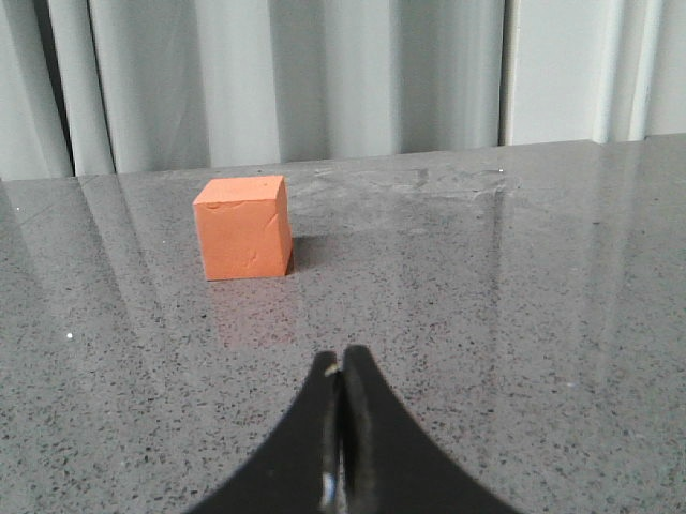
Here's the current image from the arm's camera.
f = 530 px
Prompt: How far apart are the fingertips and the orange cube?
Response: Estimated at 27.6 centimetres.

